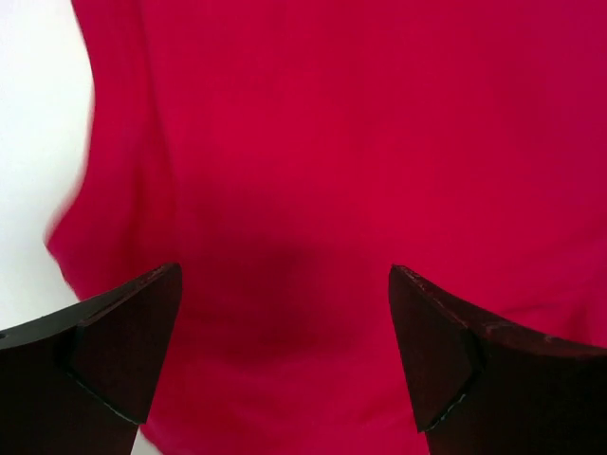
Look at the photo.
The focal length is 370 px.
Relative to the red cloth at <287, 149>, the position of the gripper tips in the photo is lower.
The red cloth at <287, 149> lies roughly 92 mm from the fingertips.
